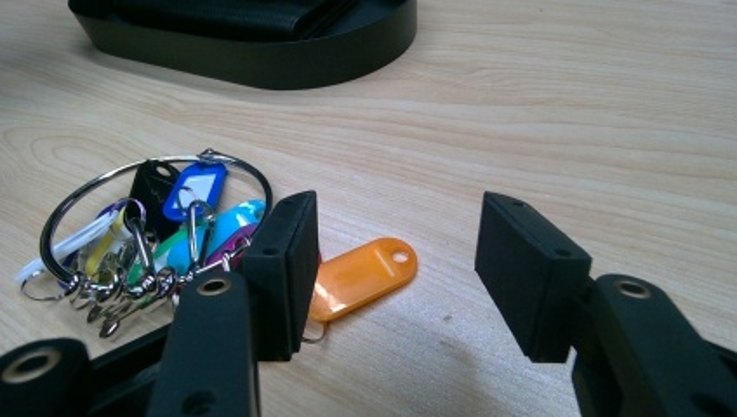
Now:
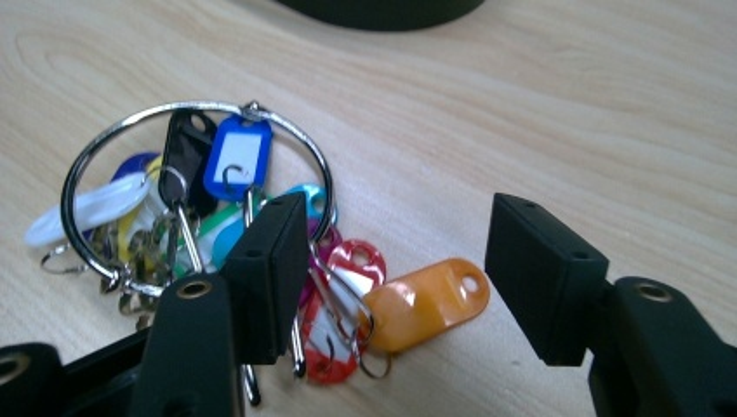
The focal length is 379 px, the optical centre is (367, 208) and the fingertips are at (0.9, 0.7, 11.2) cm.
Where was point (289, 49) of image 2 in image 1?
[243, 112]
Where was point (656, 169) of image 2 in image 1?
[569, 142]
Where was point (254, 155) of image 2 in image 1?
[208, 187]
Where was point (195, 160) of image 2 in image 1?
[157, 197]
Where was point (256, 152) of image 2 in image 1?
[210, 185]
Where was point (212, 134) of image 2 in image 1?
[175, 177]
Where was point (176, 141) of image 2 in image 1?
[141, 181]
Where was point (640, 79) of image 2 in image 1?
[547, 79]
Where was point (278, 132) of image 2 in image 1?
[231, 170]
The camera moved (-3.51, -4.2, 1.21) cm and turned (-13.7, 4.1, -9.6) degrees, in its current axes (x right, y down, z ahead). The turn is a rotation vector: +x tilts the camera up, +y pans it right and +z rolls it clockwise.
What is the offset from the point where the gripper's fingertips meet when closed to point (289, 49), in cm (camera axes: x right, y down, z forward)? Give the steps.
Match in image 1: (243, 112)
Lens distortion: small
With the camera's turn undone = (243, 112) rotated by (13.7, -4.1, 9.6) degrees = (226, -22)
Parallax in y = -22 − 49 = -71 px
Pixels from centre = -22 − 208 = -230 px
Depth = (focal length × move down − pixels from centre × move ahead) / parallax = (379 × (-4.2) − (-230) × 1.21) / (-71) = (-1591.8 − (-278.3)) / (-71) = -1313.5 / (-71) = 18.5 cm
Right of the camera = (x − centre x) × depth / focal length = (289 − 367) × 18.5 / 379 = -3.8 cm
Down from the camera = (y − centre y) × depth / focal length = (49 − 208) × 18.5 / 379 = -7.8 cm
From the fingertips = (right, down, depth) − fingertips = (-3.8, -7.8, 18.5) − (0.9, 0.7, 11.2) = (-4.7, -8.5, 7.3) cm
Is that point where the fingertips would close? no
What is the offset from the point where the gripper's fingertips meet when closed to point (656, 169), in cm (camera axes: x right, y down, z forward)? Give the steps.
Match in image 1: (569, 142)
Lens distortion: small
With the camera's turn undone = (569, 142) rotated by (13.7, -4.1, 9.6) degrees = (562, 82)
Parallax in x = 562 − 656 = -94 px
Pixels from centre = 562 − 367 = 195 px
Depth = (focal length × move right − pixels from centre × move ahead) / parallax = (379 × (-3.51) − 195 × 1.21) / (-94) = (-1330.29 − 235.95) / (-94) = -1566.24 / (-94) = 16.7 cm
Right of the camera = (x − centre x) × depth / focal length = (656 − 367) × 16.7 / 379 = 12.7 cm
Down from the camera = (y − centre y) × depth / focal length = (169 − 208) × 16.7 / 379 = -1.7 cm
From the fingertips = (right, down, depth) − fingertips = (12.7, -1.7, 16.7) − (0.9, 0.7, 11.2) = (11.8, -2.4, 5.5) cm
Is that point where the fingertips would close? no
